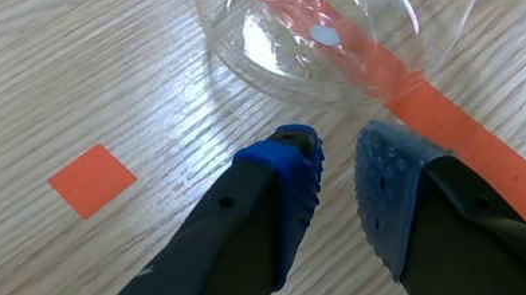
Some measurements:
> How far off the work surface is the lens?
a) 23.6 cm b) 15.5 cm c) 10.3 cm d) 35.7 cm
b
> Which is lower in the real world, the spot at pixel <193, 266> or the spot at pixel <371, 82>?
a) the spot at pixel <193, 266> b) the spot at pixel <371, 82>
b
